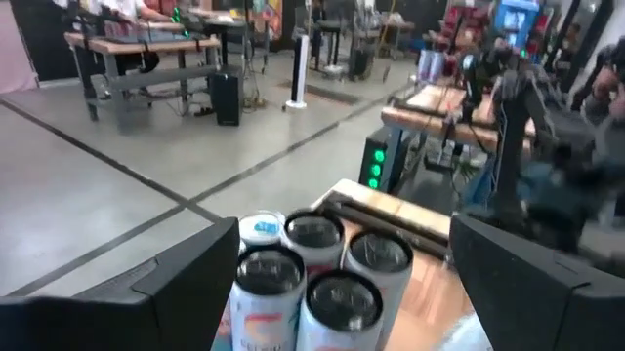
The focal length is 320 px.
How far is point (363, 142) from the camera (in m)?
3.571
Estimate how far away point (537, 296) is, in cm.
6.9
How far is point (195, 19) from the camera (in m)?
3.670
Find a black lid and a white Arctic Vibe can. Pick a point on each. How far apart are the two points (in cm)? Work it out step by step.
Black lid: at (344, 296), depth ≈ 21.4 cm
White Arctic Vibe can: at (378, 253), depth ≈ 25.8 cm
Difference across the image ≈ 3.7 cm
Depth difference = 25.8 - 21.4 = 4.4 cm
Total distance = sqrt(difference across the image^2 + depth difference^2) = sqrt(3.7^2 + 4.4^2) = 5.7 cm
